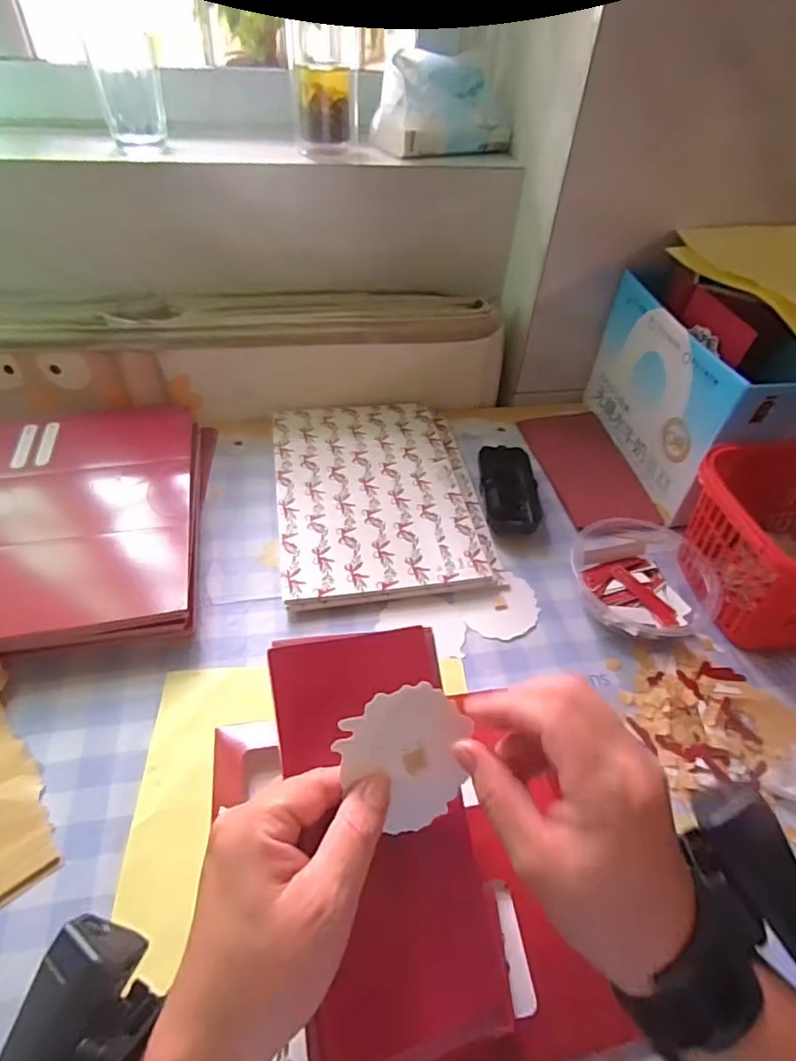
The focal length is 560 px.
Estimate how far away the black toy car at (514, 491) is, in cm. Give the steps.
Opposite edges: (500, 445), (518, 536)
True span ~ 9.1 cm
Span in pixels = sqrt((518 - 500)**2 + (536 - 445)**2) = 93 px
Distance = focal length * true span / span in pixels = 560 * 9.1 / 93 = 54.8 cm
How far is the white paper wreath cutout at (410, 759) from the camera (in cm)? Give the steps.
Opposite edges: (343, 788), (445, 695)
True span ~ 6.6 cm
Span in pixels = sqrt((445 - 343)**2 + (788 - 695)**2) = 138 px
Distance = focal length * true span / span in pixels = 560 * 6.6 / 138 = 26.8 cm
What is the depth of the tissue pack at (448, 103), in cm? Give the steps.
Opposite edges: (370, 129), (510, 129)
True span ~ 14.6 cm
Span in pixels = 510 - 370 = 140 px
Distance = focal length * true span / span in pixels = 560 * 14.6 / 140 = 58.4 cm
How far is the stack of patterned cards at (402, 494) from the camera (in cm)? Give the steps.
Opposite edges: (276, 515), (485, 515)
True span ~ 20.5 cm
Span in pixels = 485 - 276 = 209 px
Distance = focal length * true span / span in pixels = 560 * 20.5 / 209 = 54.9 cm
